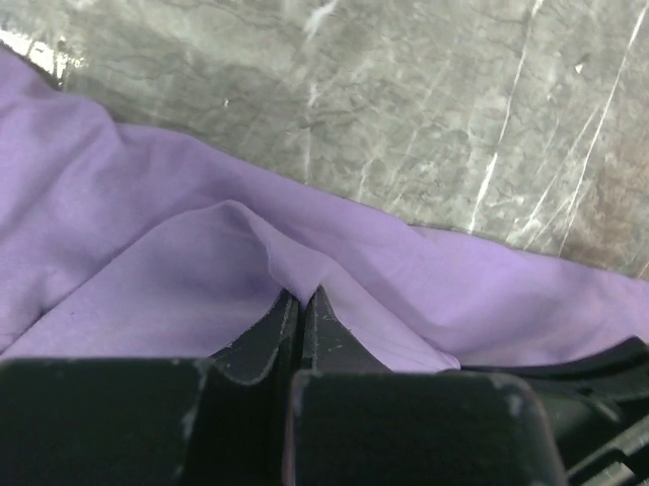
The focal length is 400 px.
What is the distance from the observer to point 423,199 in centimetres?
23.3

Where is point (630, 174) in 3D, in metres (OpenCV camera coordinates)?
(0.253, -0.058, 0.323)

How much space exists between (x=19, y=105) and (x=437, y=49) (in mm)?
185

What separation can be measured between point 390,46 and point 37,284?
184mm

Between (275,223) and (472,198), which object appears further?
(472,198)

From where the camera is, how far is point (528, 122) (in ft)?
0.824

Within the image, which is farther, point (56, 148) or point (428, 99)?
point (428, 99)

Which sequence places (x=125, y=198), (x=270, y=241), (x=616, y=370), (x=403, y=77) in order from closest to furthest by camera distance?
(x=125, y=198) → (x=270, y=241) → (x=403, y=77) → (x=616, y=370)

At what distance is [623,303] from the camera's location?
369mm

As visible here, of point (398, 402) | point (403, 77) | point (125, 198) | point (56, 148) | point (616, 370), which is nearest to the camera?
point (398, 402)

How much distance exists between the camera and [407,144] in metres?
0.215

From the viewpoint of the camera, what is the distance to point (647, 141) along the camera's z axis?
0.318m

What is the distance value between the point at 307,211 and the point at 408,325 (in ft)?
0.374

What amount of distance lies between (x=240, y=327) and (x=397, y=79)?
0.475 ft

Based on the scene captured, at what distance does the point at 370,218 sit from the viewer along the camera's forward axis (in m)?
0.208

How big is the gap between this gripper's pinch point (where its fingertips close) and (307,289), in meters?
0.011

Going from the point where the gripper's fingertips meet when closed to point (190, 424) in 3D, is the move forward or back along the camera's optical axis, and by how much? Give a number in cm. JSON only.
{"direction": "back", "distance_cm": 11.5}

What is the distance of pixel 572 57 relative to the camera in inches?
9.86

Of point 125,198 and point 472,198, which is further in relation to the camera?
point 472,198

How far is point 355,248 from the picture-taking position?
0.693 feet

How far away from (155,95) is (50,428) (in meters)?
0.151

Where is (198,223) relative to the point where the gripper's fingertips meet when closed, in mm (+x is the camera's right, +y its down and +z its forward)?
(-47, -27, 19)

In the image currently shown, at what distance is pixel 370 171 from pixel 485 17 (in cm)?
10.4

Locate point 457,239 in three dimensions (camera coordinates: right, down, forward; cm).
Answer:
(8.5, -0.4, 25.1)

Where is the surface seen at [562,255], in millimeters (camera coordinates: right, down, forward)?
(192, 8, 316)

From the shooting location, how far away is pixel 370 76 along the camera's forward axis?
7.60 inches

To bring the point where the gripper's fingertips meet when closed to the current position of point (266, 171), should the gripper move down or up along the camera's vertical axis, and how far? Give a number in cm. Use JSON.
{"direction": "up", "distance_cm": 5.1}
